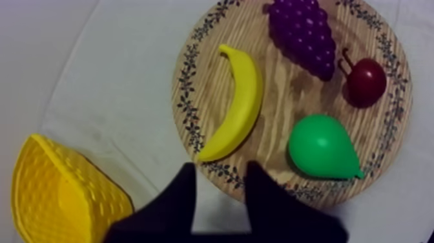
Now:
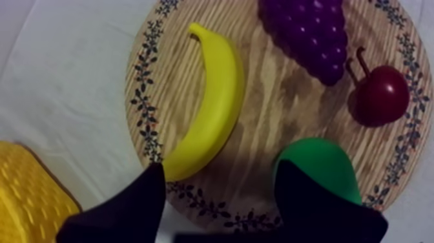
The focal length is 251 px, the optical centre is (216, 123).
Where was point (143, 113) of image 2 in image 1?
[188, 113]
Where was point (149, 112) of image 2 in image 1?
[192, 112]
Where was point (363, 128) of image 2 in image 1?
[356, 109]
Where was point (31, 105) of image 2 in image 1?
[84, 117]
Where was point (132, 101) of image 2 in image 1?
[178, 105]
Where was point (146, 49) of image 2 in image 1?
[187, 66]
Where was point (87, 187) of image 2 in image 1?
[138, 180]
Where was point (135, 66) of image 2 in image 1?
[179, 78]
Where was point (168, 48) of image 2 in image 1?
[204, 64]
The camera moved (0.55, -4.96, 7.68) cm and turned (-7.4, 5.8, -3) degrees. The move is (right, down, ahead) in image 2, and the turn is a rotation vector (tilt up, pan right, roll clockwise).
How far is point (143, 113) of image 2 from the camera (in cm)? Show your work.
In image 1: (188, 113)
Lens distortion: small
With the camera's turn undone = (188, 113) rotated by (7.4, -5.8, 3) degrees = (163, 78)
Shift in y = 78 - 113 = -35 px
Pixels from centre = 78 - 123 = -45 px
Depth = (focal length × move down - pixels from centre × move ahead) / shift = (251 × (-4.96) - (-45) × 7.68) / (-35) = (-1244.96 - (-345.6)) / (-35) = -899.36 / (-35) = 25.7 cm
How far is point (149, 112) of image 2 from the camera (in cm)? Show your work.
In image 1: (192, 112)
Lens distortion: small
With the camera's turn undone = (192, 112) rotated by (7.4, -5.8, 3) degrees = (167, 77)
Shift in y = 77 - 112 = -35 px
Pixels from centre = 77 - 123 = -46 px
Depth = (focal length × move down - pixels from centre × move ahead) / shift = (251 × (-4.96) - (-46) × 7.68) / (-35) = (-1244.96 - (-353.28)) / (-35) = -891.68 / (-35) = 25.5 cm
